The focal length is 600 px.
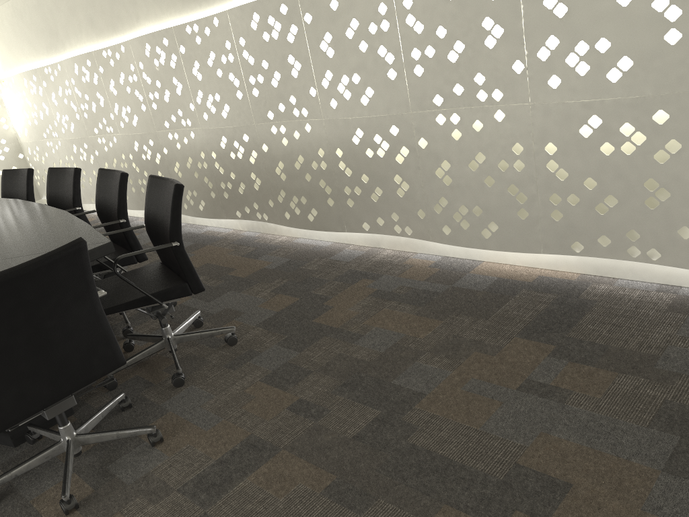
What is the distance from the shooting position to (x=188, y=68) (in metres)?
3.86

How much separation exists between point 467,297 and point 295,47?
1600mm

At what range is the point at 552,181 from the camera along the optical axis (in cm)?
244

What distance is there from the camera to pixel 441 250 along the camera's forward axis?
10.1 feet

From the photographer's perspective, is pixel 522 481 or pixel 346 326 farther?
pixel 346 326

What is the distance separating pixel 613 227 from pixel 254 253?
215cm

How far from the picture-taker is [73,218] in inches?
101

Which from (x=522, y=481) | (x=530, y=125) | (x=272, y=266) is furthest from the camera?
(x=272, y=266)

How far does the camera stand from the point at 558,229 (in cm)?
252

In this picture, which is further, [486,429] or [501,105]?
[501,105]

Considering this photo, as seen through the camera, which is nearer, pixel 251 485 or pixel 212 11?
pixel 251 485

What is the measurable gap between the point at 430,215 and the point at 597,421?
145cm

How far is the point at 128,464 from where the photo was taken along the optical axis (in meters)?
1.96

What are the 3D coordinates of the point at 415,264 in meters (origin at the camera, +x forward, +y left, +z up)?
(3.06, -0.36, -0.03)

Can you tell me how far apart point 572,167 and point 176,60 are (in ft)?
8.84

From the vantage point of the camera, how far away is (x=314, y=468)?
5.77 ft

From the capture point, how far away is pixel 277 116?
3.47m

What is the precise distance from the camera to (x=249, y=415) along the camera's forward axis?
208 centimetres

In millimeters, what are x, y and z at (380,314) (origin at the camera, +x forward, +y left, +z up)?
(2611, -158, -243)

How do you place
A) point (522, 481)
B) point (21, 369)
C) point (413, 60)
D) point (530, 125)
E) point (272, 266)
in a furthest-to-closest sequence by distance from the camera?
point (272, 266) → point (413, 60) → point (530, 125) → point (21, 369) → point (522, 481)

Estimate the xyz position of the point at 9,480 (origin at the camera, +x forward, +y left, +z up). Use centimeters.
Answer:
(200, 112, -74)

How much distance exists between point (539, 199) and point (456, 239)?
49cm

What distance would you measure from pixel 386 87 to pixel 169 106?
6.56 feet
